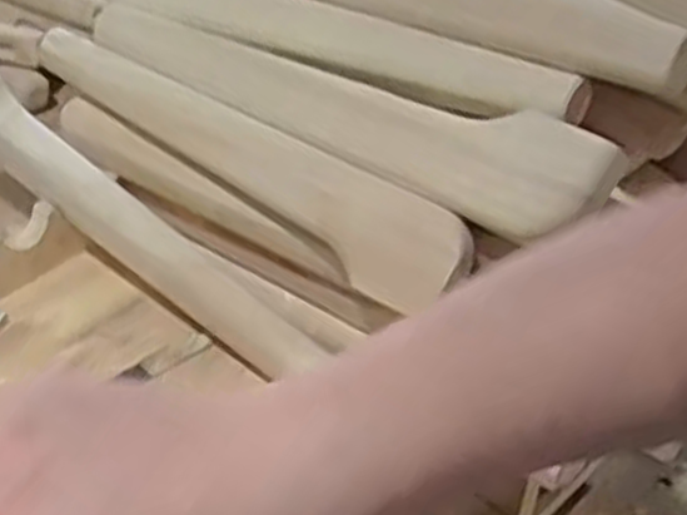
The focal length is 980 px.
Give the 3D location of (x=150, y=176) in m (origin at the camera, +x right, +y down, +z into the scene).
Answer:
(-0.144, -0.060, 0.724)

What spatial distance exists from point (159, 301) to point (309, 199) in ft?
0.48

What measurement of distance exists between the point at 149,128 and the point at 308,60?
0.13 metres

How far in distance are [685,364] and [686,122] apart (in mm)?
342

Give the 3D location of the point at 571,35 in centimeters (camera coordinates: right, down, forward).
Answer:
(12.4, -12.1, 57.8)

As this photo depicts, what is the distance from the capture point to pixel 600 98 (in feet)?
1.96

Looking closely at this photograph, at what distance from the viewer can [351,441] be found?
270 mm

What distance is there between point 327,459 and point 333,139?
0.39 metres

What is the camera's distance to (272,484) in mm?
258

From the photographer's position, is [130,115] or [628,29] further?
[130,115]

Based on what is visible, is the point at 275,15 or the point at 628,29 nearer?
the point at 628,29

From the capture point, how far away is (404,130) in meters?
0.61

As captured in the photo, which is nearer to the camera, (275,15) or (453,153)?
(453,153)

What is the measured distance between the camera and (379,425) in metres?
0.27

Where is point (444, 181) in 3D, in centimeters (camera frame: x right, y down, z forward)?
(5.7, -4.3, 58.6)

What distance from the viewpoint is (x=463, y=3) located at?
24.71 inches

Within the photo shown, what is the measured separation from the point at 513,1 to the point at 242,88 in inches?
7.30

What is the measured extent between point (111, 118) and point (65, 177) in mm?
72

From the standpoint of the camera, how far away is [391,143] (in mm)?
606

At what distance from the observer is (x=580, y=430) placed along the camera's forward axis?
11.74 inches

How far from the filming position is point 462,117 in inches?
24.09
